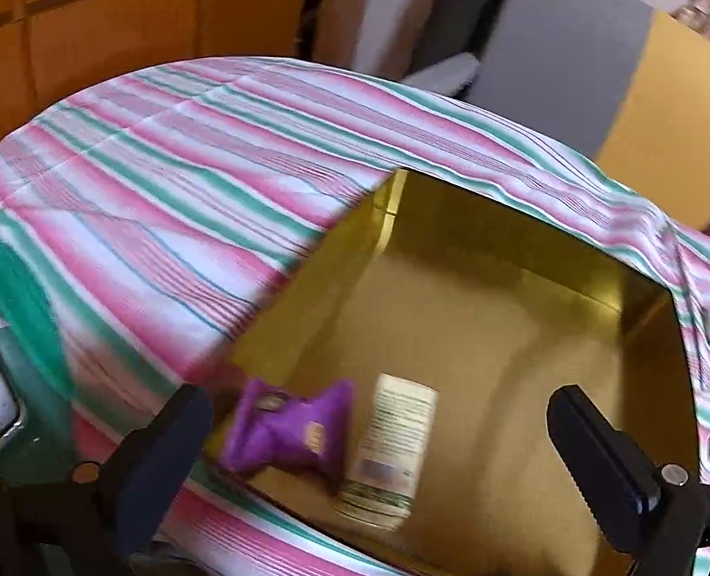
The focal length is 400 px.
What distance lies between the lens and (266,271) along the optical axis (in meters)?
0.288

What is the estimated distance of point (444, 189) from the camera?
0.323 metres

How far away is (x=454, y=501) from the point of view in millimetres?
200

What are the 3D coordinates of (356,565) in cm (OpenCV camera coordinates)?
(-0.1, 14.0, 16.7)

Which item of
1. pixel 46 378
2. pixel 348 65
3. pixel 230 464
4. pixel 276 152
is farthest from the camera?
pixel 348 65

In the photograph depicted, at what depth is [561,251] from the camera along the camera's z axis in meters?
0.309

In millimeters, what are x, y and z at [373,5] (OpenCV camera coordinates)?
(50, -982, 1149)

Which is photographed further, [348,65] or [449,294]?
[348,65]

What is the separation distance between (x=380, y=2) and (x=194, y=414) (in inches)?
57.29

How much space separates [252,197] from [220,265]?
0.283 feet

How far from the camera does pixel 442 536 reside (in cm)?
18.5

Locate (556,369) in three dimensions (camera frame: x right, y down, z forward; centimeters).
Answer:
(14.9, 6.2, 26.8)

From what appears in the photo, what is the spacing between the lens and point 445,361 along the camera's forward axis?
0.863 feet

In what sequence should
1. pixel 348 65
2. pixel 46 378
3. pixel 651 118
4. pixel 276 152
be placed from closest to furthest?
pixel 46 378 < pixel 276 152 < pixel 651 118 < pixel 348 65

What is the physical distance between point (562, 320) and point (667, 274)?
208 mm

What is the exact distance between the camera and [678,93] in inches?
25.71

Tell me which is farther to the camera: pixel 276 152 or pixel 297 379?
pixel 276 152

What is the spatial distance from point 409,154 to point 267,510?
387mm

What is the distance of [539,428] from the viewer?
0.235 m

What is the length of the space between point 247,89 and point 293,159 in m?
0.206

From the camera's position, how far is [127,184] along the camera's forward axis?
1.085ft

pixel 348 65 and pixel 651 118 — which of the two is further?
pixel 348 65

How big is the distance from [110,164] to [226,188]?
0.141 m
